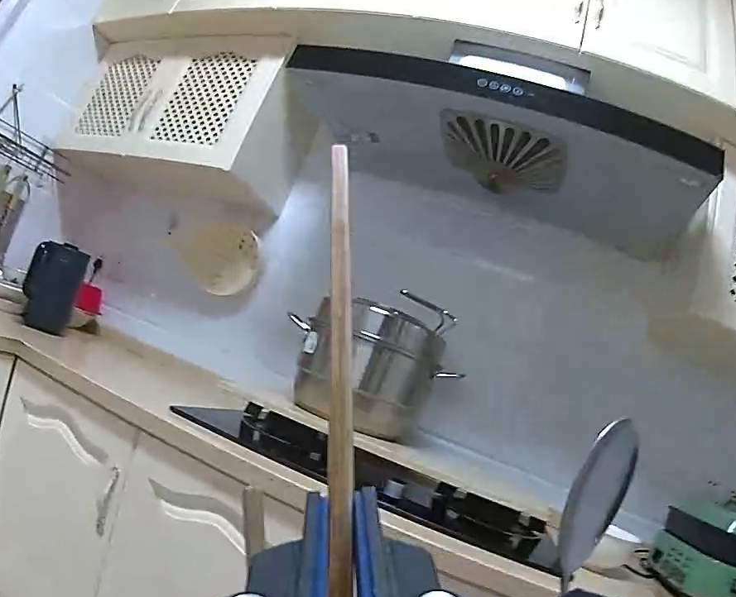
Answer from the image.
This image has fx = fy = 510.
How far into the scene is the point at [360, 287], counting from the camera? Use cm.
about 126.3 centimetres
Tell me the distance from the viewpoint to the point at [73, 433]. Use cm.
about 76.6 centimetres
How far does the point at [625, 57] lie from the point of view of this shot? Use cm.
about 83.9 centimetres
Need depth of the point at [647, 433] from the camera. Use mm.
about 1014 millimetres
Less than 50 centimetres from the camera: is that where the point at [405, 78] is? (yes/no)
no
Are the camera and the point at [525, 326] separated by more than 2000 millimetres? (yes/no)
no
